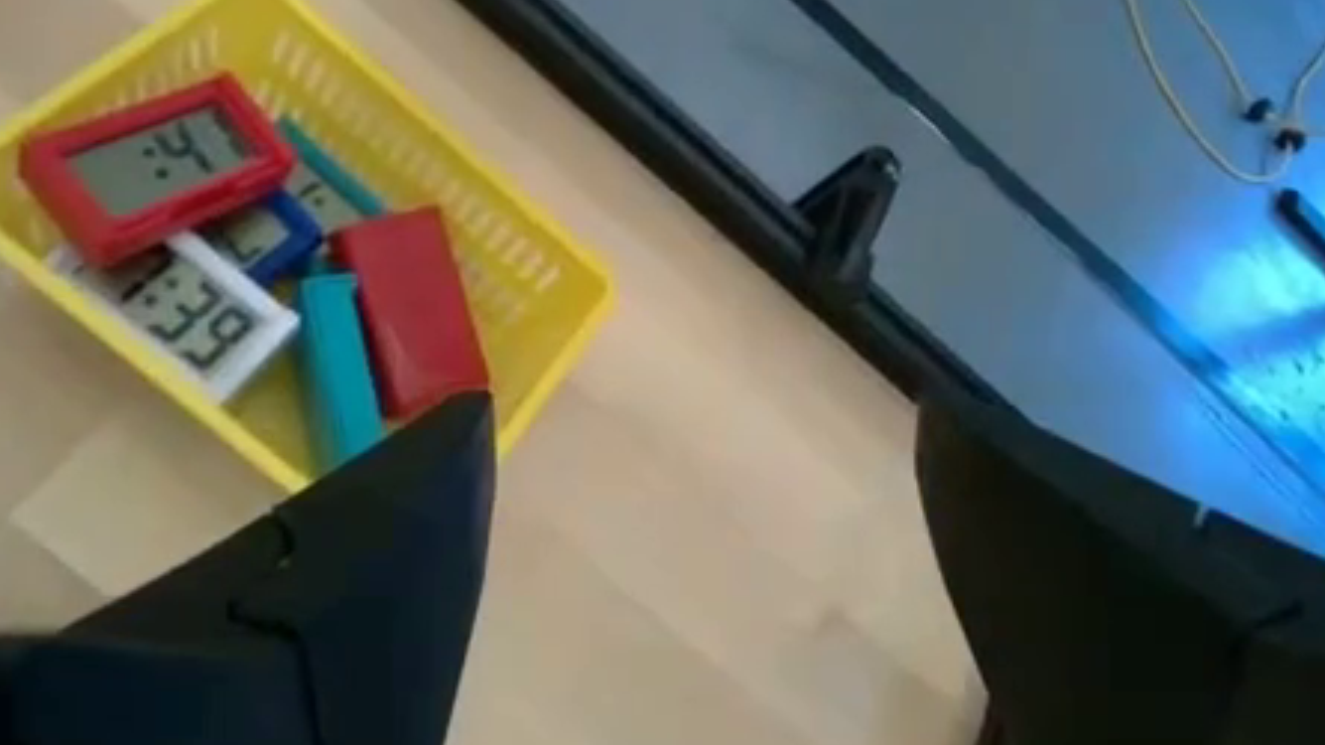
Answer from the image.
physical length of the red digital clock at (144, 171)	6 centimeters
the red digital clock at (144, 171) span across	4 centimeters
the red digital clock at (144, 171) camera range	26 centimeters
